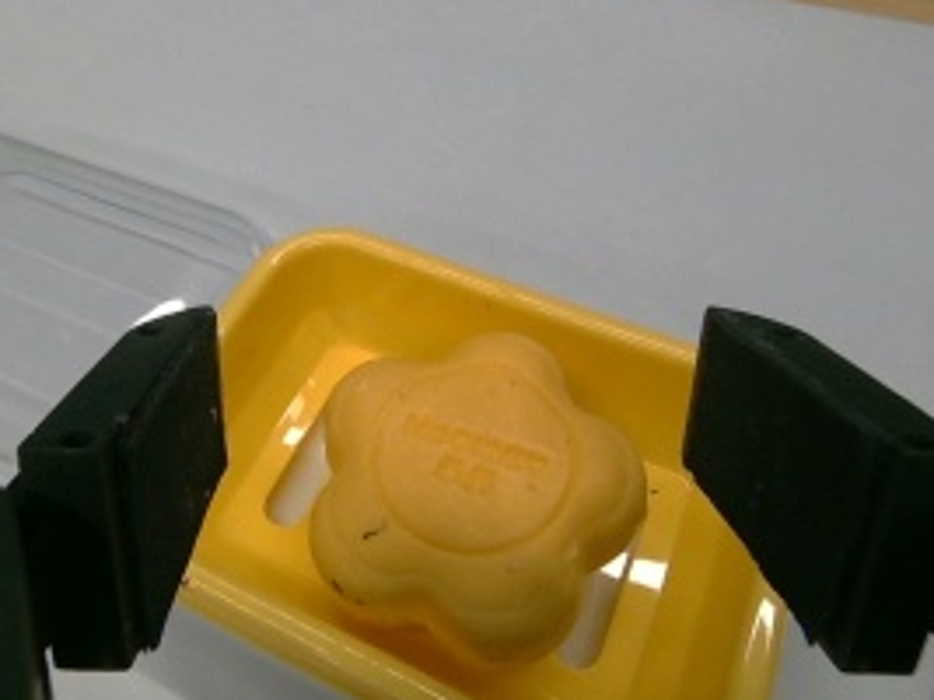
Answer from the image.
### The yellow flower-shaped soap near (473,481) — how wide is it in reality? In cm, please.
roughly 6.1cm

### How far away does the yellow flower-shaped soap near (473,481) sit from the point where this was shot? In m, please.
roughly 0.137m

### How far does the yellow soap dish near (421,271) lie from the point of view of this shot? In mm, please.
roughly 179mm

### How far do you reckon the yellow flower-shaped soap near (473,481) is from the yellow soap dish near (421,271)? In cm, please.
roughly 6.0cm

